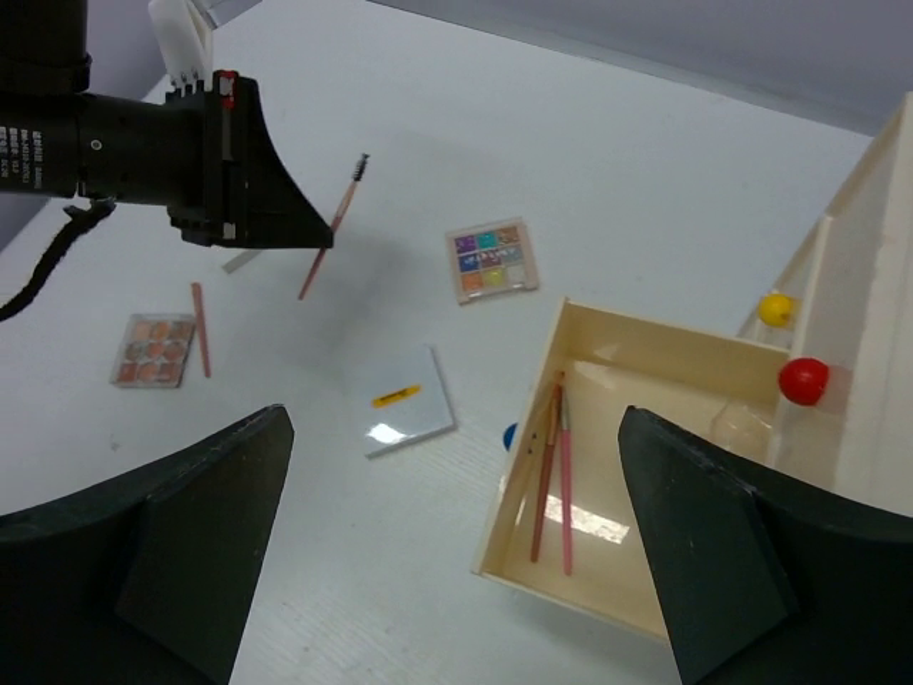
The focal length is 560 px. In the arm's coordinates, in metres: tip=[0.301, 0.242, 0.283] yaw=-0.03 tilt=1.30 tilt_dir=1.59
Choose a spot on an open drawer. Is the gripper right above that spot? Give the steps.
Open drawer: at (599, 571)
Spot straight below the gripper: (506, 503)
Offset right in the picture ≈ 0.045 m
Offset up in the picture ≈ -0.029 m
Picture right, in the arm's axes = (cos(yaw), sin(yaw)) = (cos(-0.03), sin(-0.03)) = (1.000, -0.030)
Picture up, in the arm's axes = (-sin(yaw), cos(yaw)) = (0.030, 1.000)
Move = offset right × picture right + offset up × picture up = 0.045 × (1.000, -0.030) + (-0.029) × (0.030, 1.000) = (0.044, -0.030) m
Target = tip + move = (0.301, 0.242) + (0.044, -0.030) = (0.345, 0.212) m
Length of the move = √(0.044² + (-0.030)²) = 0.053 m
Lined up (within 0.02 m)? 0.053 ≥ 0.02, so no
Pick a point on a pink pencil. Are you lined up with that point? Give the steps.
Pink pencil: at (200, 328)
Spot straight below the gripper: (506, 503)
Offset right in the picture ≈ -0.290 m
Offset up in the picture ≈ 0.183 m
Picture right, in the arm's axes = (cos(yaw), sin(yaw)) = (cos(-0.03), sin(-0.03)) = (1.000, -0.030)
Picture up, in the arm's axes = (-sin(yaw), cos(yaw)) = (0.030, 1.000)
Move = offset right × picture right + offset up × picture up = -0.290 × (1.000, -0.030) + 0.183 × (0.030, 1.000) = (-0.285, 0.192) m
Target = tip + move = (0.301, 0.242) + (-0.285, 0.192) = (0.016, 0.434) m
Length of the move = √((-0.285)² + 0.192²) = 0.344 m
Lined up (within 0.02 m)? 0.344 ≥ 0.02, so no
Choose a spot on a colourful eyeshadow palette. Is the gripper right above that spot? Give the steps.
Colourful eyeshadow palette: at (492, 260)
Spot straight below the gripper: (506, 503)
Offset right in the picture ≈ -0.018 m
Offset up in the picture ≈ 0.229 m
Picture right, in the arm's axes = (cos(yaw), sin(yaw)) = (cos(-0.03), sin(-0.03)) = (1.000, -0.030)
Picture up, in the arm's axes = (-sin(yaw), cos(yaw)) = (0.030, 1.000)
Move = offset right × picture right + offset up × picture up = -0.018 × (1.000, -0.030) + 0.229 × (0.030, 1.000) = (-0.011, 0.230) m
Target = tip + move = (0.301, 0.242) + (-0.011, 0.230) = (0.290, 0.472) m
Length of the move = √((-0.011)² + 0.230²) = 0.230 m
Lined up (within 0.02 m)? 0.230 ≥ 0.02, so no
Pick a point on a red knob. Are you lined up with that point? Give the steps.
Red knob: at (803, 378)
Spot straight below the gripper: (506, 503)
Offset right in the picture ≈ 0.123 m
Offset up in the picture ≈ 0.035 m
Picture right, in the arm's axes = (cos(yaw), sin(yaw)) = (cos(-0.03), sin(-0.03)) = (1.000, -0.030)
Picture up, in the arm's axes = (-sin(yaw), cos(yaw)) = (0.030, 1.000)
Move = offset right × picture right + offset up × picture up = 0.123 × (1.000, -0.030) + 0.035 × (0.030, 1.000) = (0.124, 0.031) m
Target = tip + move = (0.301, 0.242) + (0.124, 0.031) = (0.425, 0.273) m
Length of the move = √(0.124² + 0.031²) = 0.128 m
Lined up (within 0.02 m)? 0.128 ≥ 0.02, so no
